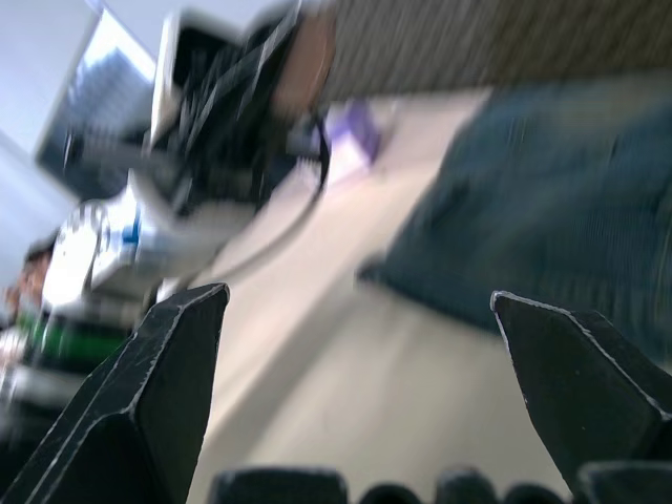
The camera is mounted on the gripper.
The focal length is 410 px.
So how much further back is the spot at [174, 171] than the spot at [164, 380], then (millimeters)? Answer: 112mm more distance.
quick check: the spot at [605, 143] or the spot at [268, 398] closer to cam? Answer: That's the spot at [605, 143].
What distance separates the spot at [135, 294] from the spot at [164, 380] (millimeters)? Answer: That's roughly 209mm.
Nearer to camera: the spot at [295, 418], or the spot at [119, 214]? Answer: It's the spot at [119, 214].
